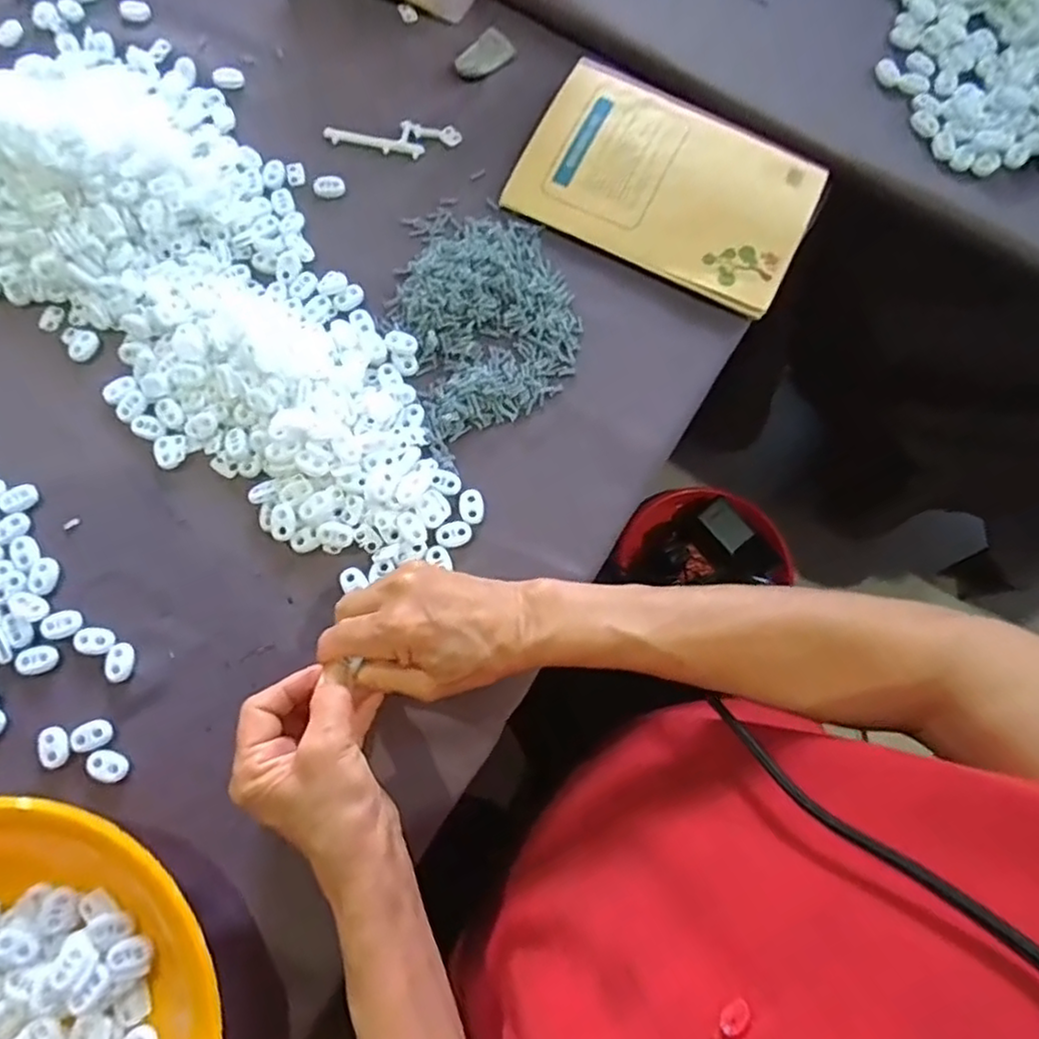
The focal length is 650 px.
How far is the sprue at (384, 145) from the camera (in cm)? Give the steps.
Edges: (323, 129), (457, 146)
Real span ≈ 10.1 cm
Span in the image = sqrt((457 - 323)^2 + (146 - 129)^2) = 135 px
Depth = focal length * real span / span in the image = 650 * 10.1 / 135 = 48.6 cm
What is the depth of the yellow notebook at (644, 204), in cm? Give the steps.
Edges: (535, 127), (797, 249)
Real span ≈ 21.2 cm
Span in the image = sqrt((797 - 535)^2 + (249 - 127)^2) = 289 px
Depth = focal length * real span / span in the image = 650 * 21.2 / 289 = 47.7 cm
